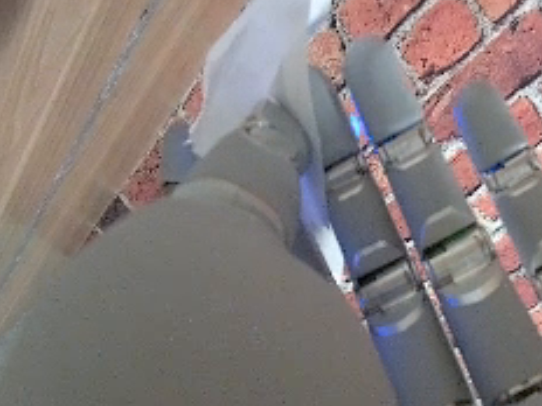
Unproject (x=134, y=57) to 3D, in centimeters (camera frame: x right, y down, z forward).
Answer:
(-9.7, -9.8, 45.4)

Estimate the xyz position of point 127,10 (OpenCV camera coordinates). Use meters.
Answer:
(-0.084, -0.107, 0.379)

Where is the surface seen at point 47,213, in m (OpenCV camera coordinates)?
(-0.217, 0.016, 0.596)

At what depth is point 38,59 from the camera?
324 mm

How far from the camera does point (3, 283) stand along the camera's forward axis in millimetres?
661

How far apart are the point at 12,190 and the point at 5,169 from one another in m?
0.045

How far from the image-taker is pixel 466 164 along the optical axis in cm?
64.3

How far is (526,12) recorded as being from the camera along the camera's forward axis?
0.544 m

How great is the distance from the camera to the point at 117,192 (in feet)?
2.838

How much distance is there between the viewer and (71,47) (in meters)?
0.346

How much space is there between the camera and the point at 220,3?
0.561 metres

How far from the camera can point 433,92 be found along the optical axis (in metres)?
0.620

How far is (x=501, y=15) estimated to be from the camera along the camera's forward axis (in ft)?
1.819
